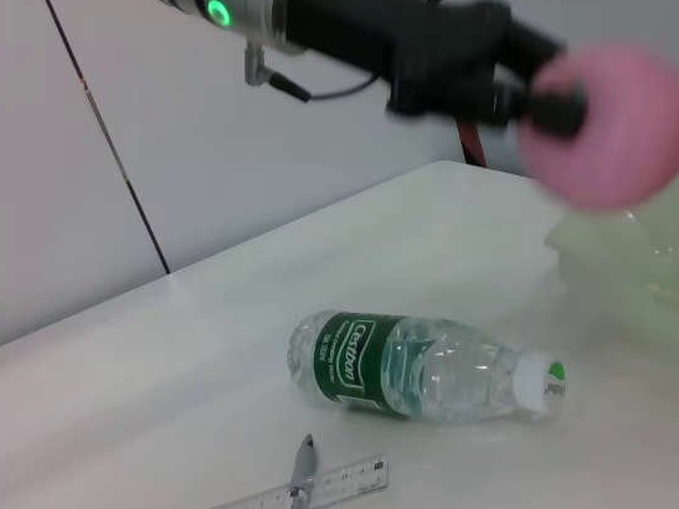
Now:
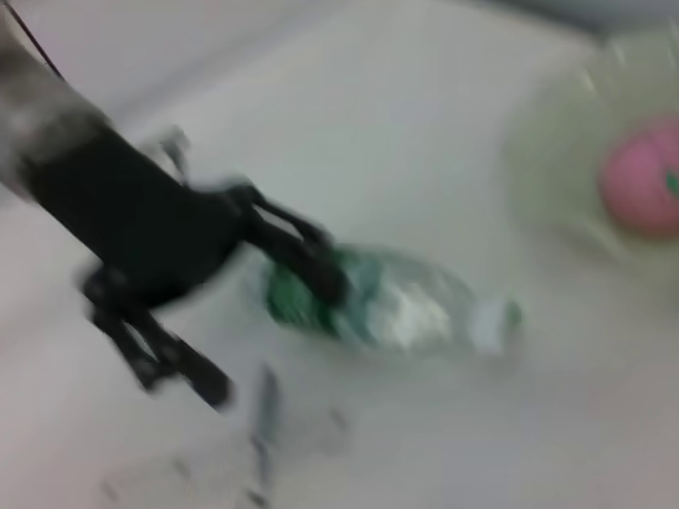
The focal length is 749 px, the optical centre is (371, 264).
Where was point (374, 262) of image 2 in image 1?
[425, 325]
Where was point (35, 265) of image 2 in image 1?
[91, 371]
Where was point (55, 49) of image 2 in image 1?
[146, 197]
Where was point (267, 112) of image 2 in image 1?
[326, 260]
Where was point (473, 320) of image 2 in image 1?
[520, 370]
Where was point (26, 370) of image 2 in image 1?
[68, 449]
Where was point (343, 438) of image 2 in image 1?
[383, 490]
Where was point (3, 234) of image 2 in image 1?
[64, 351]
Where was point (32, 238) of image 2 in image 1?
[92, 353]
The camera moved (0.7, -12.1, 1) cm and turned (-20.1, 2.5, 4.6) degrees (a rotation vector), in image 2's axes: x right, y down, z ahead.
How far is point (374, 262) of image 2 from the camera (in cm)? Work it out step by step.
Same point in image 1: (425, 325)
Lens distortion: small
Without the rotation = (425, 325) rotated by (20.1, -2.5, -4.6) degrees = (387, 54)
Disparity in y = 54 - 262 = -208 px
Pixels from centre = 54 - 264 = -210 px
Depth = (focal length * move down - pixels from centre * move ahead) / disparity = (749 * (-12.1) - (-210) * 1) / (-208) = (-9062.9 - (-210)) / (-208) = -8852.9 / (-208) = 42.6 cm
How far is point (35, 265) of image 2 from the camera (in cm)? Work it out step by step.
Same point in image 1: (91, 371)
Lens distortion: small
Without the rotation = (91, 371) rotated by (20.1, -2.5, -4.6) degrees = (50, 129)
Disparity in y = 129 - 265 = -136 px
Pixels from centre = 129 - 264 = -135 px
Depth = (focal length * move down - pixels from centre * move ahead) / disparity = (749 * (-12.1) - (-135) * 1) / (-136) = (-9062.9 - (-135)) / (-136) = -8927.9 / (-136) = 65.6 cm
